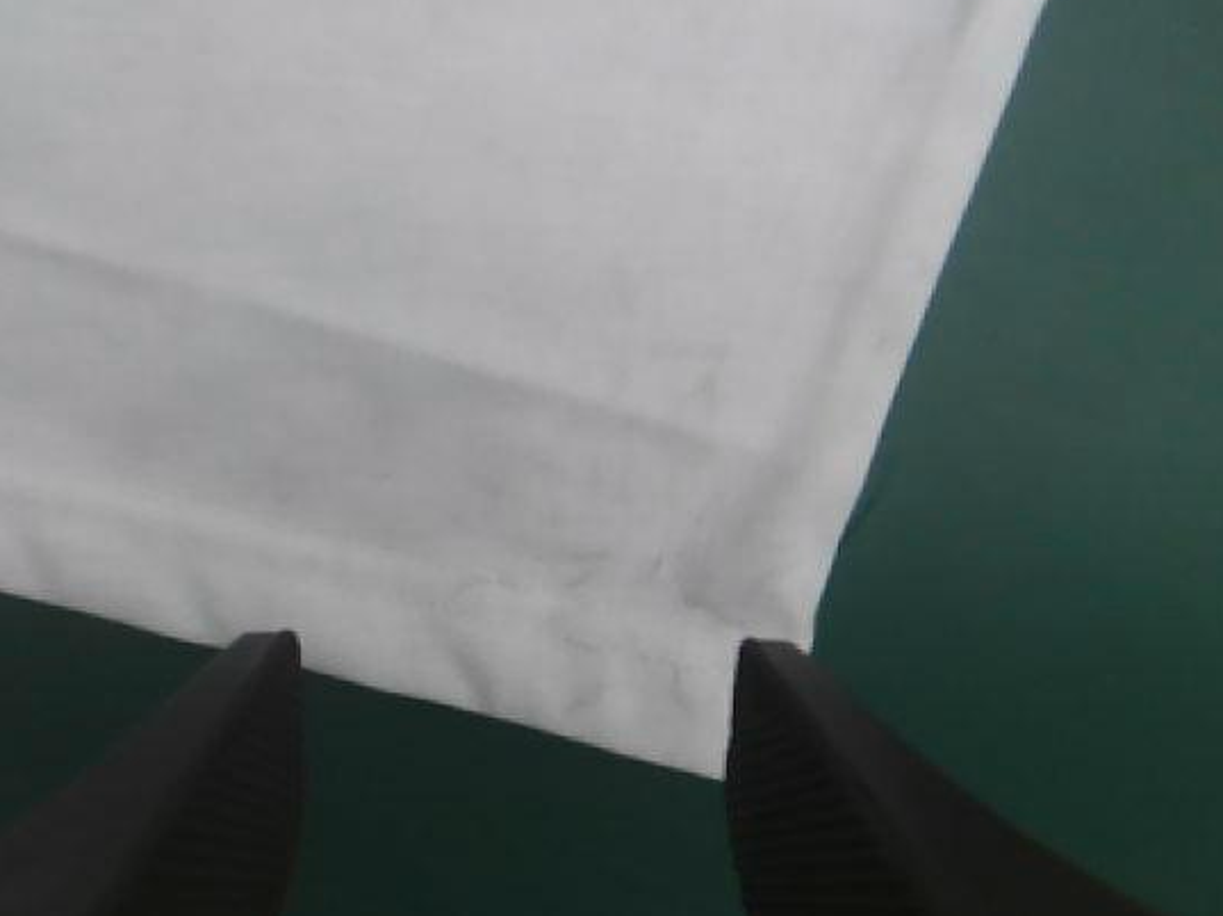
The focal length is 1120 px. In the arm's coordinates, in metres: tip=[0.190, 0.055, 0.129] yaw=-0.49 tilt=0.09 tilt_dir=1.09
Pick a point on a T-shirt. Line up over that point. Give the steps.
T-shirt: pixel (413, 224)
Going straight down, the gripper lands at: (513, 541)
Error right in the picture ≈ -0.015 m
Error up in the picture ≈ 0.047 m
Picture right, in the arm's axes = (cos(yaw), sin(yaw)) = (cos(-0.49), sin(-0.49)) = (0.882, -0.471)
Picture up, in the arm's axes = (-sin(yaw), cos(yaw)) = (0.471, 0.882)
Move = error right · picture right + error up · picture up = -0.015 · (0.882, -0.471) + 0.047 · (0.471, 0.882) = (0.009, 0.049) m
Target = tip + move = (0.190, 0.055) + (0.009, 0.049) = (0.199, 0.104) m
Distance to move = √(0.009² + 0.049²) = 0.050 m
Lined up already (within 0.02 m)? 0.050 ≥ 0.02, so no
